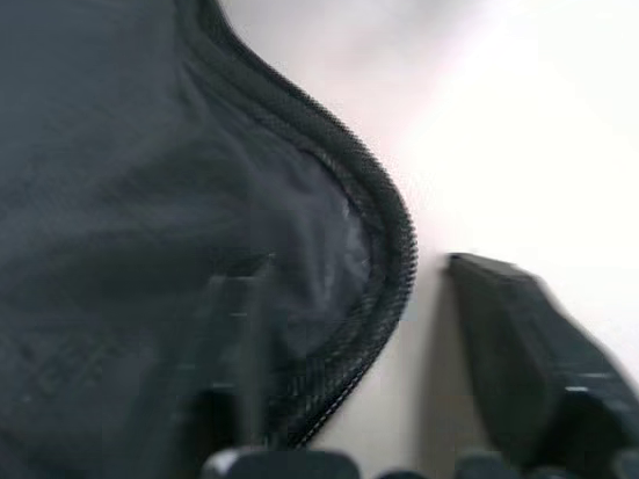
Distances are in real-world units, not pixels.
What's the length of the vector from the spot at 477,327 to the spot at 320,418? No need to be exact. 4 centimeters.
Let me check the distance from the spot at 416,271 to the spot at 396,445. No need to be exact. 4 centimeters.
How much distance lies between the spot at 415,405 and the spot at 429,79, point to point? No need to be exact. 8 centimeters.
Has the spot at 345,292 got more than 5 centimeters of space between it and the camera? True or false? True.
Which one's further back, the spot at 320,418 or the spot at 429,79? The spot at 429,79.
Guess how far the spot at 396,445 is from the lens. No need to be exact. 9 centimeters.
